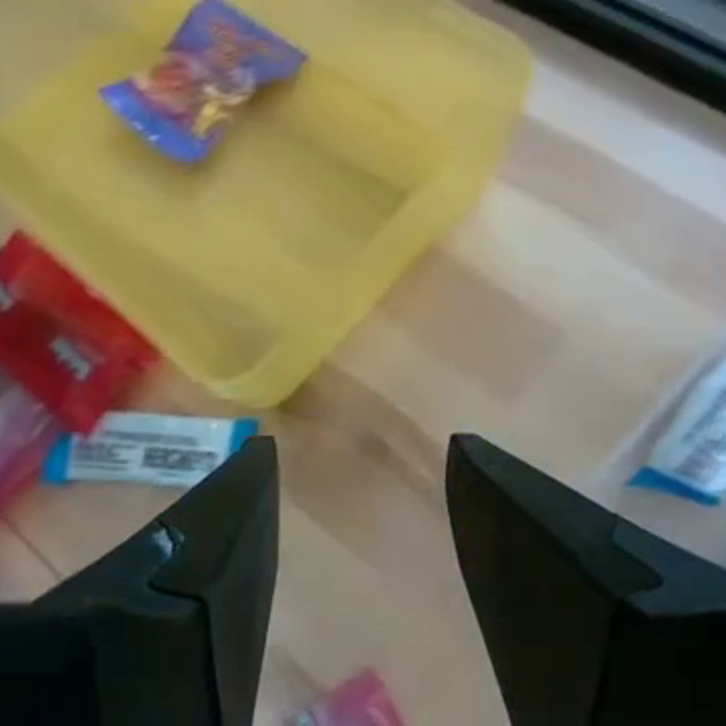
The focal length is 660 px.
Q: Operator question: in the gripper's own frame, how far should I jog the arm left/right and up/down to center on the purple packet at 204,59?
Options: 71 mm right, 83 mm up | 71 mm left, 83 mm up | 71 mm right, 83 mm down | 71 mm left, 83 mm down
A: 71 mm left, 83 mm up
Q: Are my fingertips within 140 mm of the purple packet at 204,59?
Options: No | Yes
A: No
